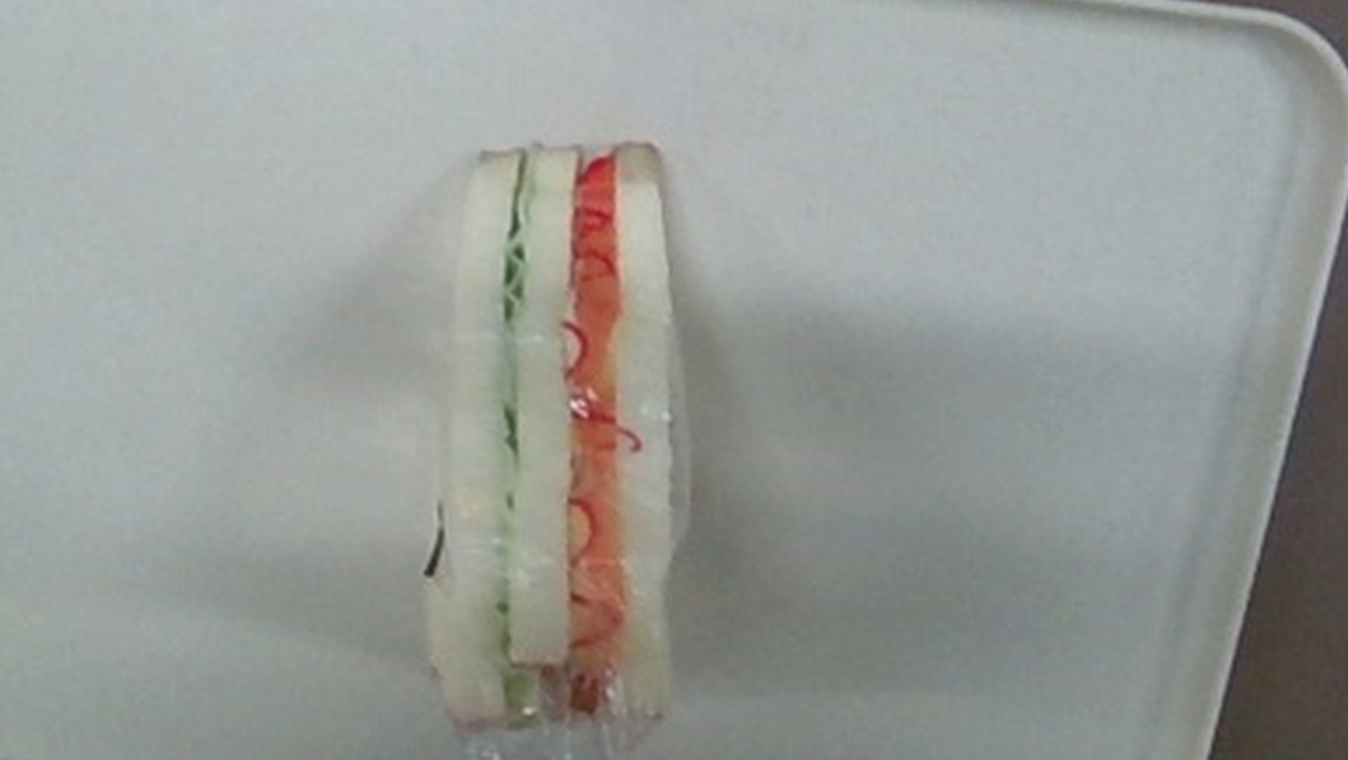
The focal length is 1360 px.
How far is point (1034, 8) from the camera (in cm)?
34.7
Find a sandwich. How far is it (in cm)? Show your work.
Pixel: (561, 453)
Opposite edges: (442, 437), (676, 454)
Size in pixels = √((676 - 442)² + (454 - 437)²) = 235 px
True size ≈ 5.3 cm
Depth = focal length · true size / size in pixels = 1360 · 5.3 / 235 = 30.7 cm
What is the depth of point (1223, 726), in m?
0.40
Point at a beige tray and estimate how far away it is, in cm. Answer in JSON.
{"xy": [131, 204], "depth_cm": 35.2}
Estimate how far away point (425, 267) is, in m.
0.36
